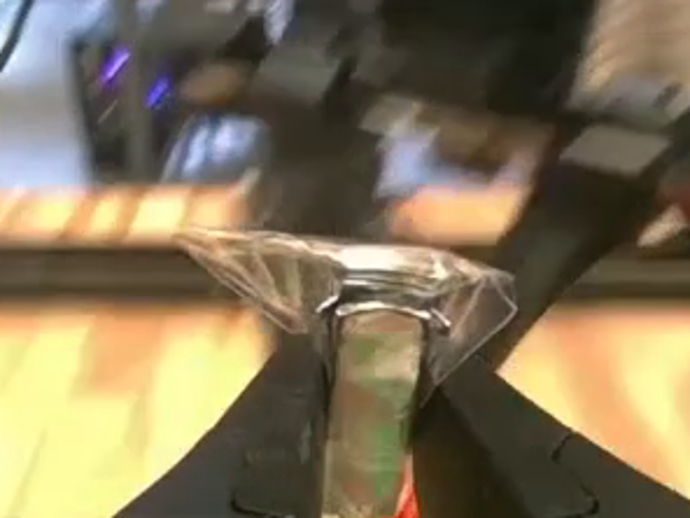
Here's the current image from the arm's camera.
Q: how far away is pixel (x=203, y=386) from the camera in this shot
Answer in m. No need to be exact.
A: About 0.54 m
Q: Check if pixel (x=26, y=481) is closer to camera than pixel (x=159, y=313). Return a boolean.
A: True
Q: Order pixel (x=199, y=435) and pixel (x=66, y=323) by distance to the camera: which is closest?
A: Pixel (x=199, y=435)
Q: Tell me the distance from the viewpoint to pixel (x=534, y=253). Answer in m. No need to be exact.
A: About 0.18 m
Q: Estimate how far from the lens pixel (x=621, y=376) is. Answer in m. No need to be exact.
A: About 0.57 m
